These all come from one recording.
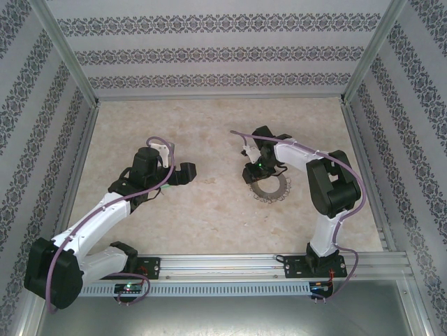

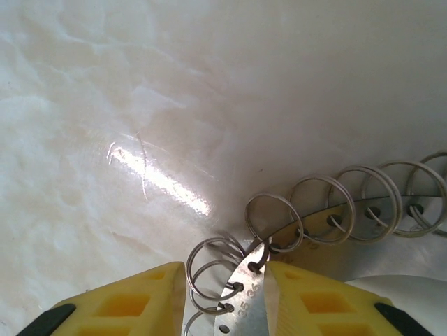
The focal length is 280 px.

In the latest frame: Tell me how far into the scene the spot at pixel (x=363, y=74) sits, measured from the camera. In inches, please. 3.1 in
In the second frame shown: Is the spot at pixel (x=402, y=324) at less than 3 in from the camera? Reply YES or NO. YES
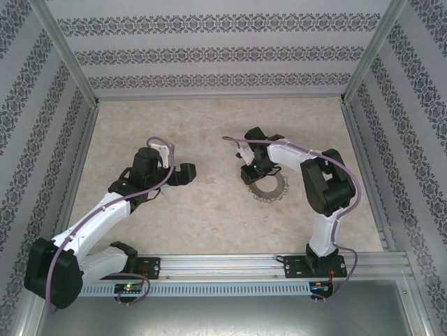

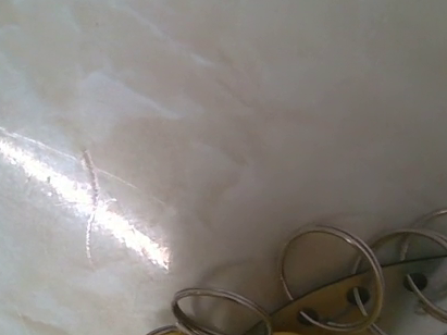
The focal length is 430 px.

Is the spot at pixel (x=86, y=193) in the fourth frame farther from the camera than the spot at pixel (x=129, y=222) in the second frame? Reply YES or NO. NO
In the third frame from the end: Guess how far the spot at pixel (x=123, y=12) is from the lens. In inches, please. 3.7 in
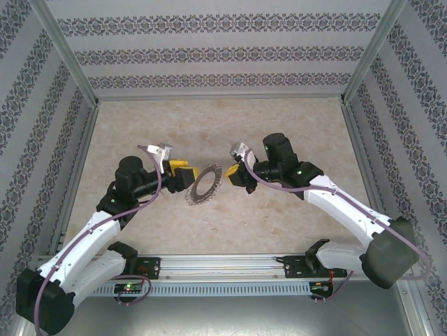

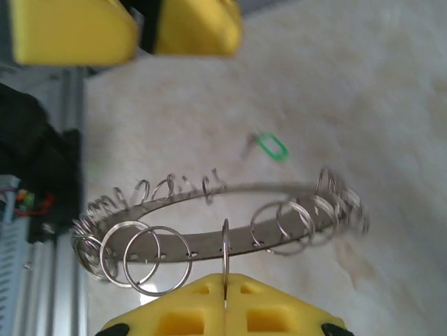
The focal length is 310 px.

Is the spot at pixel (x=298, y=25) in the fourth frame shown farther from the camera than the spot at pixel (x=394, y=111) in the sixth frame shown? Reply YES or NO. NO
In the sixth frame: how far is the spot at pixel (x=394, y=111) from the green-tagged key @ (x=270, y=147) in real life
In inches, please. 6.5 in
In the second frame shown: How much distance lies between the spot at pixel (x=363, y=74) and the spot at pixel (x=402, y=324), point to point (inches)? 2.5 in
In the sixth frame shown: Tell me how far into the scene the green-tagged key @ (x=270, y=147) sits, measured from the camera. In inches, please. 15.8 in
